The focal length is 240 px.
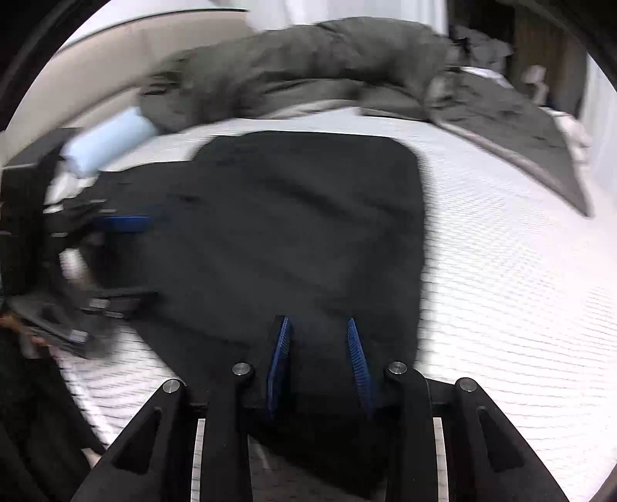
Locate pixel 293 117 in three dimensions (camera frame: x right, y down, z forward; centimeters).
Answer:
(-5.8, -37.7, 52.5)

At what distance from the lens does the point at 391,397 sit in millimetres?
63

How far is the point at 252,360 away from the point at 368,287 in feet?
0.28

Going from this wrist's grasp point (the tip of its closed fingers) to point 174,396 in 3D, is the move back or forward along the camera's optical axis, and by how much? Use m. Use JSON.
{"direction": "back", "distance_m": 0.072}

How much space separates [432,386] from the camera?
66mm

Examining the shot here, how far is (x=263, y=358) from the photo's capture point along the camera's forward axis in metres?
0.08

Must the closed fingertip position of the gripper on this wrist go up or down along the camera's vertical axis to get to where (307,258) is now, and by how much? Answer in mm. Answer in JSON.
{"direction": "up", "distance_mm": 40}

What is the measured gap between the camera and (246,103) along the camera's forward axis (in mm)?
512

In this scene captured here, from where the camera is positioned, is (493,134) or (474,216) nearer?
(474,216)

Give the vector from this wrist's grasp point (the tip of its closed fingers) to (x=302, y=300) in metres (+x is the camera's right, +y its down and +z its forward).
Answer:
(-0.009, -0.015, 0.008)

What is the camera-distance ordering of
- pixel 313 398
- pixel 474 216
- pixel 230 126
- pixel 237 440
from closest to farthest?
pixel 237 440 < pixel 313 398 < pixel 474 216 < pixel 230 126

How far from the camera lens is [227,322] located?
12.9cm

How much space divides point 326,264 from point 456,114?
586 mm

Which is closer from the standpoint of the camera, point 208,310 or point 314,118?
point 208,310

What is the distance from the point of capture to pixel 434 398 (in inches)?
2.39

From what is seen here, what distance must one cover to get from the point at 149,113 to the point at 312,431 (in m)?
0.93

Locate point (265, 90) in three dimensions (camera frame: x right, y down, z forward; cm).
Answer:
(-13.8, -46.9, 50.2)

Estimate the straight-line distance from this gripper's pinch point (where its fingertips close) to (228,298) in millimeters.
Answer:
59

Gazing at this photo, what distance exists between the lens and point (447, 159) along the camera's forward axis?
1.047 ft

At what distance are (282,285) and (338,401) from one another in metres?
0.08

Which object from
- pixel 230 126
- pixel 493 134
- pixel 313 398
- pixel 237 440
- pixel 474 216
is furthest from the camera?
pixel 230 126

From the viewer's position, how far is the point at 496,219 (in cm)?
21.4

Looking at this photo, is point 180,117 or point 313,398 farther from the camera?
point 180,117

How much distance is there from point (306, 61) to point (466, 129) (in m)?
0.46

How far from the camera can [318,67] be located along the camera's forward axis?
0.50 meters

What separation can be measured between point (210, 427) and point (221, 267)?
121 mm

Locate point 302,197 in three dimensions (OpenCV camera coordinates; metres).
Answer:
(-0.012, -0.056, 0.193)
